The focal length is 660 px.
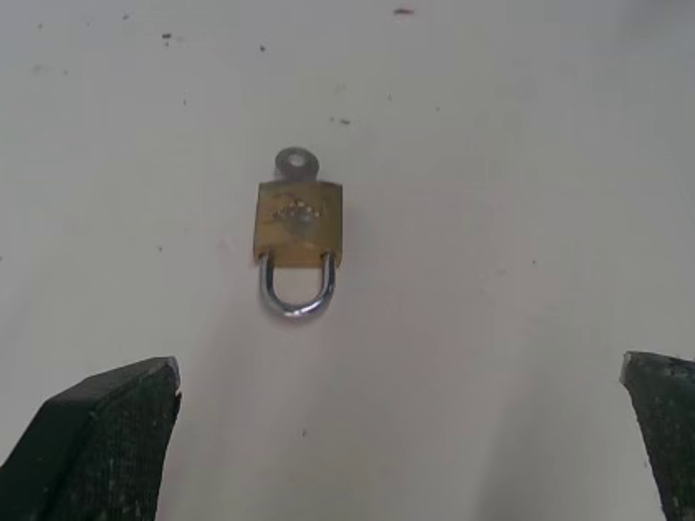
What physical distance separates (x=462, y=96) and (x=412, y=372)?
98mm

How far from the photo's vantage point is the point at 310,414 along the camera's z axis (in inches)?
6.01

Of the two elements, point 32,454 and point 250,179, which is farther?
point 250,179

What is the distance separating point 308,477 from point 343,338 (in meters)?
0.04

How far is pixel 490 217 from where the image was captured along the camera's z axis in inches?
7.33

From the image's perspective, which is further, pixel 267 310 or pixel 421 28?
pixel 421 28

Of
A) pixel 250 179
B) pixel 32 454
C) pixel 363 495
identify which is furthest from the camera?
pixel 250 179

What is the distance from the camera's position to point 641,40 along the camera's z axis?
0.751 ft

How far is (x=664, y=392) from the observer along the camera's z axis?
8.9 cm

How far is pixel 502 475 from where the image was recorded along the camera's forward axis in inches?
5.68

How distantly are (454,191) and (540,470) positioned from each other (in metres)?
0.08

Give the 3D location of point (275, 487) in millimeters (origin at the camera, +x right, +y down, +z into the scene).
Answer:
(-16, 51, 142)

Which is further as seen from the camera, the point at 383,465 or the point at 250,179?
the point at 250,179

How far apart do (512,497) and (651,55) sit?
0.16 meters

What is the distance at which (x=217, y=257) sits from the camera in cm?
17.7

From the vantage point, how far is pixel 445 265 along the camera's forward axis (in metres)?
0.18

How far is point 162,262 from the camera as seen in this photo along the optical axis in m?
0.18

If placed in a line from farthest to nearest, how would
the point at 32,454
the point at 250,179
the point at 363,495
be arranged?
the point at 250,179 > the point at 363,495 > the point at 32,454

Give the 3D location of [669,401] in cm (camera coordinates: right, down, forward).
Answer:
(4.4, 1.9, 8.7)

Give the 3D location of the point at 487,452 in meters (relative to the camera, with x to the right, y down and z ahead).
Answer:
(0.032, 0.045, 0.148)

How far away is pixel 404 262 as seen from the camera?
177mm

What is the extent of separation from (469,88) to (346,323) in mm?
95
